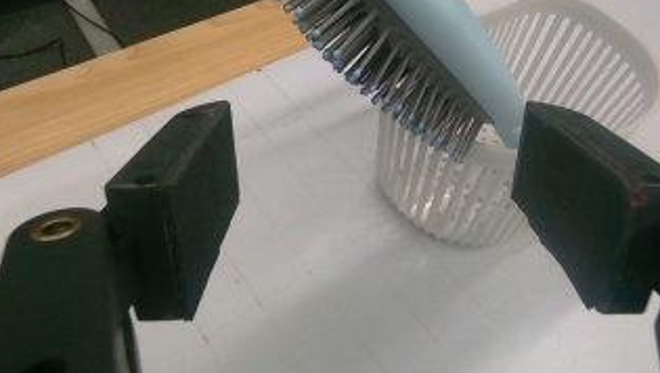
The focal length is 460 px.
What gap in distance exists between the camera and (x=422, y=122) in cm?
15.4

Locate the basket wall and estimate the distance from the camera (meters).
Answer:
(550,91), 0.278 meters

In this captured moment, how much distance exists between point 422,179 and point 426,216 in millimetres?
31

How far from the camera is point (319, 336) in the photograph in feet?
0.750

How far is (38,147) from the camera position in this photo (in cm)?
31.1

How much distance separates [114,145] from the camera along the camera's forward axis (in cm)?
29.1

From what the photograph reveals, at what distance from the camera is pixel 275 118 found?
309 mm

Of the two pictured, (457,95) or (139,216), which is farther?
(457,95)

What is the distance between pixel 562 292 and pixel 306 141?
17.6 centimetres

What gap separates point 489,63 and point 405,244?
139 millimetres

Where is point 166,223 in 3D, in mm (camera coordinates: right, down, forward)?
(-27, 6, 77)

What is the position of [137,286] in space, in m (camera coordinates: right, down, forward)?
(-0.033, 0.017, 0.081)

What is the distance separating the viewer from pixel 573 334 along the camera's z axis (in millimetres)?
233

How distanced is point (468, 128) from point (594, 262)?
0.093 metres

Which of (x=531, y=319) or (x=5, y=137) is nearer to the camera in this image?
(x=531, y=319)

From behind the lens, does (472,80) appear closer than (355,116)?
Yes

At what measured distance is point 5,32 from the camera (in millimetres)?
1339

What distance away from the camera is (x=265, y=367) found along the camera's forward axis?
220 mm
